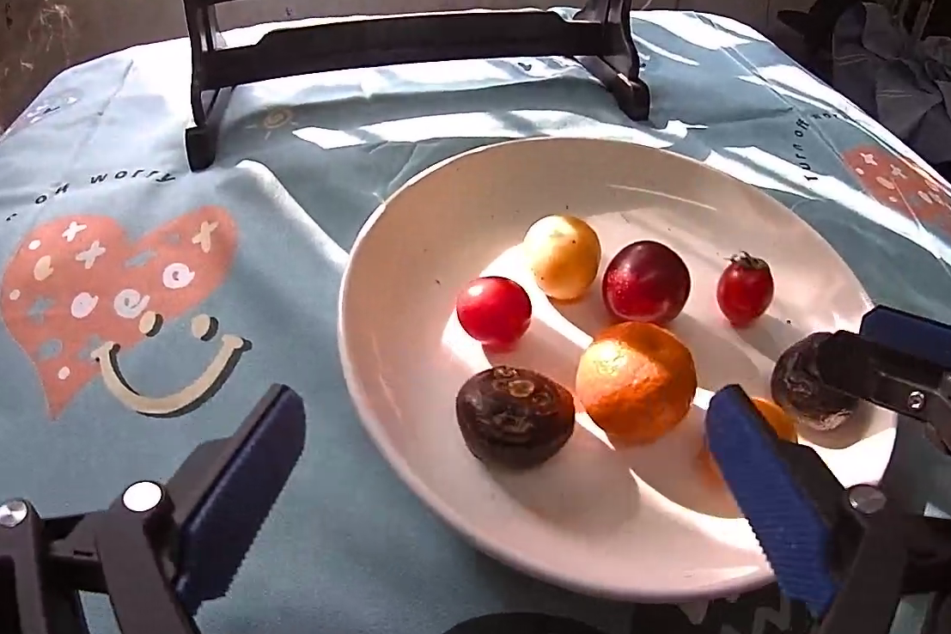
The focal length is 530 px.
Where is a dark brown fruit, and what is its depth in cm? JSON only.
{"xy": [515, 416], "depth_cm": 17.1}
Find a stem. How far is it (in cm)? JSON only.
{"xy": [748, 260], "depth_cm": 23.4}
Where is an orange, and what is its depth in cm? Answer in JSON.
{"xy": [636, 381], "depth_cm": 17.1}
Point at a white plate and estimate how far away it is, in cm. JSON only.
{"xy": [417, 229], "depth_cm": 25.2}
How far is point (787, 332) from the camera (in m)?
0.242
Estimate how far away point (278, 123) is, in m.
0.354
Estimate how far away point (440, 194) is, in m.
0.268
